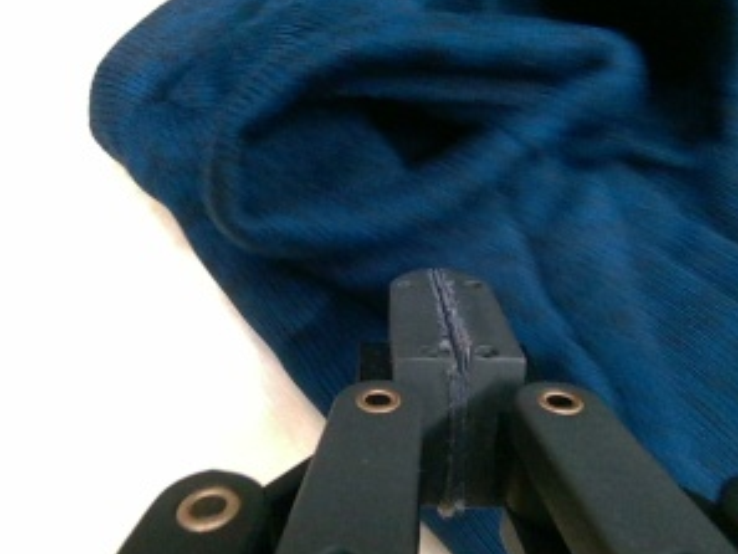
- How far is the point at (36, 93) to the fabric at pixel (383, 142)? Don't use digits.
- eleven centimetres
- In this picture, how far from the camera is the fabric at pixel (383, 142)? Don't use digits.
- thirteen centimetres
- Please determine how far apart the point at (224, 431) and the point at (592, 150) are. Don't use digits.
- twelve centimetres
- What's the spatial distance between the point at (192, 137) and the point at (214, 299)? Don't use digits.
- four centimetres
